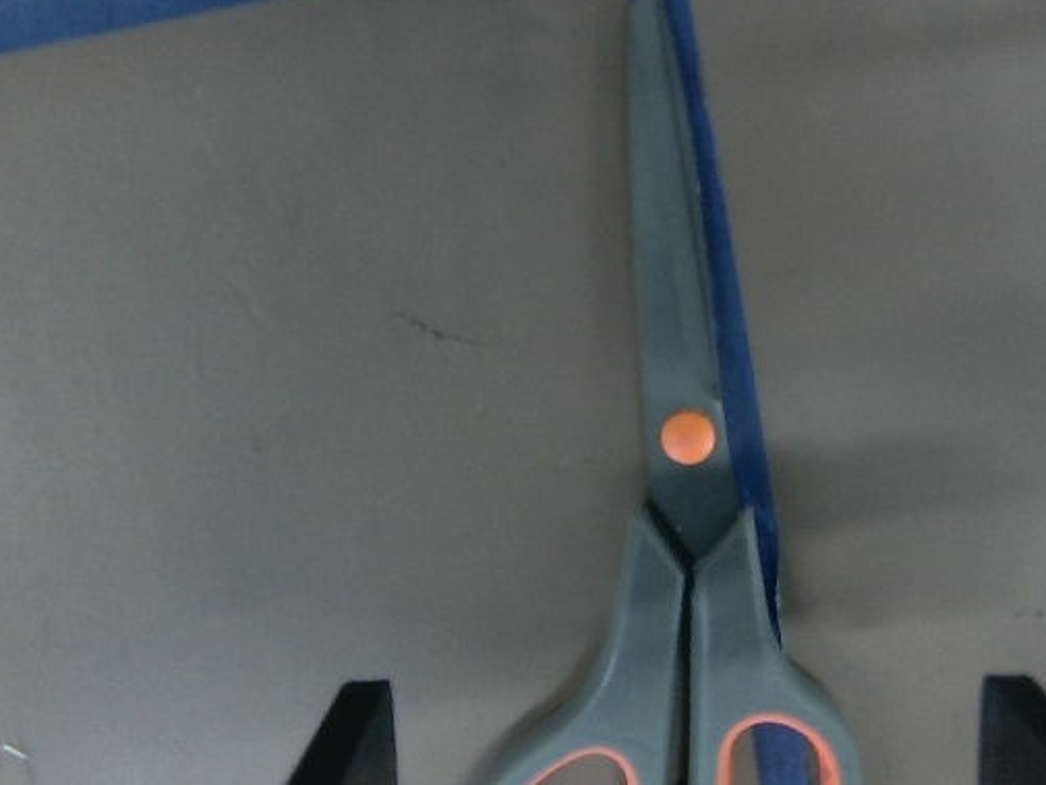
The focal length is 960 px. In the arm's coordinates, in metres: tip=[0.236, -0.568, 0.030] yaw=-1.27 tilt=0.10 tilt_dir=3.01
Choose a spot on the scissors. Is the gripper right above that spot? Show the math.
Scissors: pixel (694, 539)
Going straight down, the gripper lands at: (675, 629)
Offset right in the picture ≈ 0.004 m
Offset up in the picture ≈ 0.017 m
Picture right, in the arm's axes = (cos(yaw), sin(yaw)) = (cos(-1.27), sin(-1.27)) = (0.296, -0.955)
Picture up, in the arm's axes = (-sin(yaw), cos(yaw)) = (0.955, 0.296)
Move = offset right × picture right + offset up × picture up = 0.004 × (0.296, -0.955) + 0.017 × (0.955, 0.296) = (0.017, 0.001) m
New position = tip + move = (0.236, -0.568) + (0.017, 0.001) = (0.253, -0.567) m
Distance to move = √(0.017² + 0.001²) = 0.017 m
Lined up (within 0.02 m)? 0.017 < 0.02, so yes
